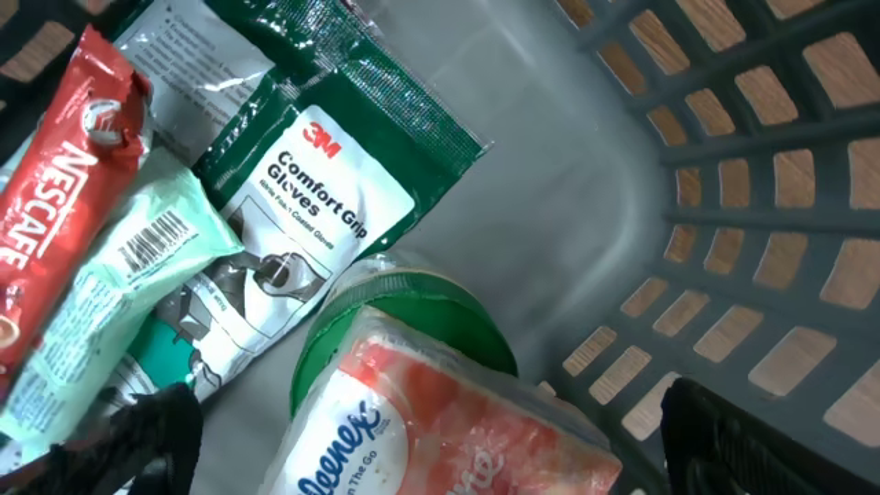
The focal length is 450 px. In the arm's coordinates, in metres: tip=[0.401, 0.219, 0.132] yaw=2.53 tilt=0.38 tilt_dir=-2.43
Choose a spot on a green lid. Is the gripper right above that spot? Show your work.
Green lid: pixel (417, 296)
Going straight down, the gripper lands at: (436, 403)
Gap right in the image ≈ -0.002 m
Gap up in the image ≈ 0.019 m
Image right, in the arm's axes = (cos(yaw), sin(yaw)) = (cos(2.53), sin(2.53)) = (-0.819, 0.574)
Image up, in the arm's axes = (-sin(yaw), cos(yaw)) = (-0.574, -0.819)
Move = gap right · image right + gap up · image up = -0.002 · (-0.819, 0.574) + 0.019 · (-0.574, -0.819) = (-0.009, -0.017) m
Goal = tip + move = (0.401, 0.219) + (-0.009, -0.017) = (0.392, 0.202) m
Distance to move = √((-0.009)² + (-0.017)²) = 0.019 m
Lined up (within 0.02 m)? 0.019 < 0.02, so yes
